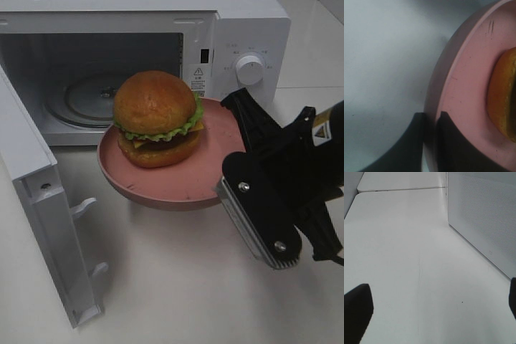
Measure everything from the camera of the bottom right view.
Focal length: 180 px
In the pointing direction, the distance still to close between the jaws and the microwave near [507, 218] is 23.5 centimeters.
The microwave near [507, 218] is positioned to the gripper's right.
